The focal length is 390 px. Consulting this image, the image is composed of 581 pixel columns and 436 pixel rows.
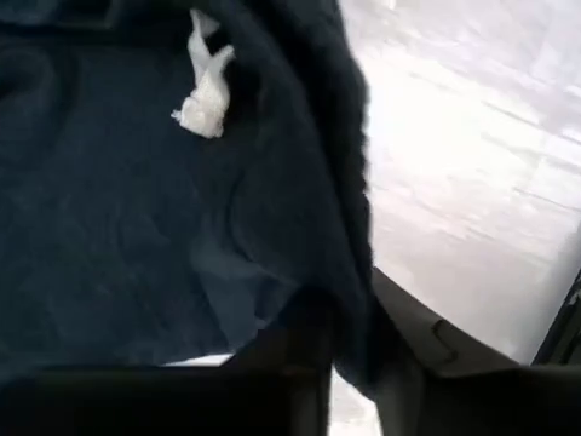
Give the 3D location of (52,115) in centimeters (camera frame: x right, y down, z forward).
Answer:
(-10.6, -4.5, 17.8)

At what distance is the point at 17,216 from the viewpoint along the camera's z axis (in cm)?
19.1

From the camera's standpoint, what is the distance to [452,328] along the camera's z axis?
0.227 feet

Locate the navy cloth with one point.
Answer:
(335, 285)

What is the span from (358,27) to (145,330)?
18.8 centimetres

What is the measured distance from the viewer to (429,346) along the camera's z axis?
6.3cm

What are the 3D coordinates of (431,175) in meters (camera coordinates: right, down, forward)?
(0.079, -0.024, 0.217)

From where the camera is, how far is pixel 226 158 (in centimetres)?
18.5

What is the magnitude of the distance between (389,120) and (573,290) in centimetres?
17.6

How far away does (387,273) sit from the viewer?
233 mm

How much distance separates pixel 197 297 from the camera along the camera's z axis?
0.208 meters

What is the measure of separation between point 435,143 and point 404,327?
0.164 metres

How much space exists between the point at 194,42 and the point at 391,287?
0.448 ft

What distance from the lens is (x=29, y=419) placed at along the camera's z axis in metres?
0.037

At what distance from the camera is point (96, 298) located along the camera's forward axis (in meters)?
0.205

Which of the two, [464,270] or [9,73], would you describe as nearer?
[9,73]
